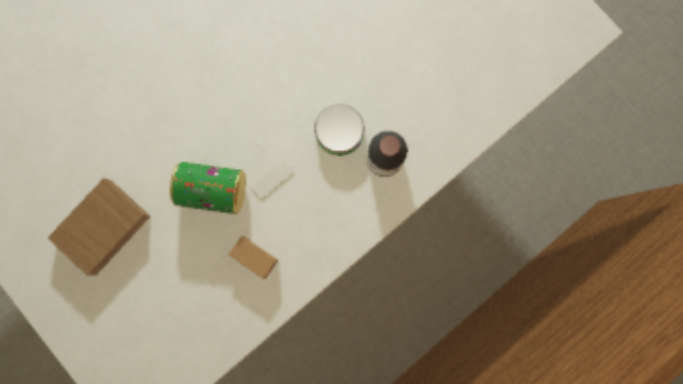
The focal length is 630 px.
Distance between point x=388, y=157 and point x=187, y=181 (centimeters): 32.4
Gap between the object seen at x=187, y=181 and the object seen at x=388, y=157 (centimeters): 20.5
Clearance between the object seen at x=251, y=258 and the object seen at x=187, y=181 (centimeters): 3.6
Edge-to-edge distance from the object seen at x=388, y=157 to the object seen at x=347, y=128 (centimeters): 1.7
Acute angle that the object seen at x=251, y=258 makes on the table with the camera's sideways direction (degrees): 34
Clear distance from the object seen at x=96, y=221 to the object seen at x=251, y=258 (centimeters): 15.4
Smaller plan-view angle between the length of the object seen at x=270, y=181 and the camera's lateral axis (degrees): 41
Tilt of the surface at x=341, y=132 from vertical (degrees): 90
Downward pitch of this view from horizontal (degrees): 84
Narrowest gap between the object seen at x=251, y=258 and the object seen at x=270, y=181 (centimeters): 6.9
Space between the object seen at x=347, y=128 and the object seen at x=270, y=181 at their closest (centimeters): 6.2
